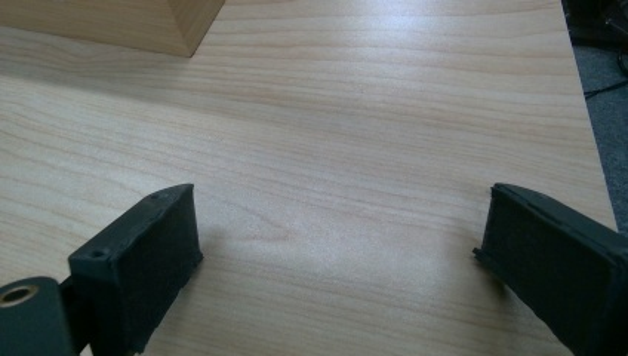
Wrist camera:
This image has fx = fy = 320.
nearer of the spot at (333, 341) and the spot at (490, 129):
The spot at (333, 341)
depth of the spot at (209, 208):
10.6 cm
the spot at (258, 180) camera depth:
11.0 cm
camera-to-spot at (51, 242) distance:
10.1 cm
